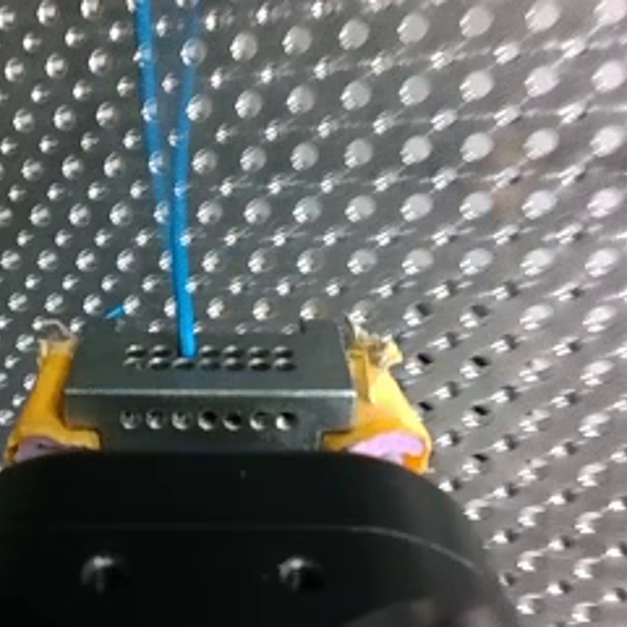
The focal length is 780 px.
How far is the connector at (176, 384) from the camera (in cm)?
11.4
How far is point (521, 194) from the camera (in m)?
0.27
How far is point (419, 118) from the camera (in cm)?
27.2
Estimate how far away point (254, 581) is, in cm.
7.2
